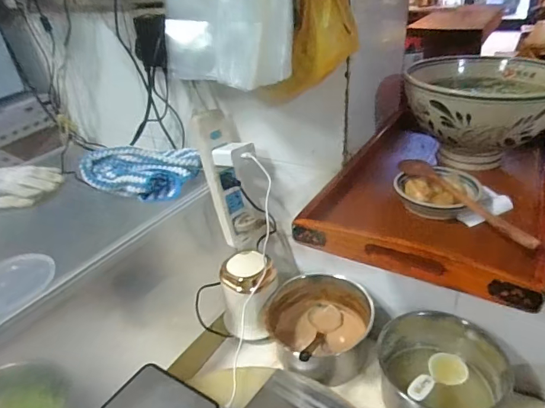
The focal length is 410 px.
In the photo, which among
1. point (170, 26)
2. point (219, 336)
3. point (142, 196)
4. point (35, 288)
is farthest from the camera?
point (219, 336)

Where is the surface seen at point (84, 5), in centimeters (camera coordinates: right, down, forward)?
(-34.7, -36.7, 75.4)

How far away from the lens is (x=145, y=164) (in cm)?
72.8

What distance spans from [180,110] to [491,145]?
52.3 centimetres

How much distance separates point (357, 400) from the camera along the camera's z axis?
25.18 inches

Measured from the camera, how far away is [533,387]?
1.991 ft

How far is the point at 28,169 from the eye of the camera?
82.1 cm

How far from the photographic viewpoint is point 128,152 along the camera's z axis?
0.731 meters

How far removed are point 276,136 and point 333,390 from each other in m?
0.421

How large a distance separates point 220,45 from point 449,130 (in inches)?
13.38

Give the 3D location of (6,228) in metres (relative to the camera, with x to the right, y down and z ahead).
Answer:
(-0.462, 0.043, 0.709)

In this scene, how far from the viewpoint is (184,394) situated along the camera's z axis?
0.607 m

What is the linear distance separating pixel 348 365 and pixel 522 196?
360 millimetres

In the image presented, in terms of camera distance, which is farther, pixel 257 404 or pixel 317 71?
pixel 257 404

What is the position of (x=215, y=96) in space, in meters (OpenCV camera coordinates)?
(-0.099, -0.186, 0.706)

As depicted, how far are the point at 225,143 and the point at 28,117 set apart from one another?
525 millimetres

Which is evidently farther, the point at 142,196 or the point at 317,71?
the point at 142,196

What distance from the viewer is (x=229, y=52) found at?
541 mm

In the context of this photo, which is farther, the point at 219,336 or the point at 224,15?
the point at 219,336

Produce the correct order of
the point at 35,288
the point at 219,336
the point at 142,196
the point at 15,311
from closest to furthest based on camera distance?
the point at 15,311 → the point at 35,288 → the point at 142,196 → the point at 219,336

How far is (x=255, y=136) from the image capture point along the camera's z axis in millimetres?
708

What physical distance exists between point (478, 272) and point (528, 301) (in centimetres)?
4.8

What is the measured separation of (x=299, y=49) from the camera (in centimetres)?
51.5
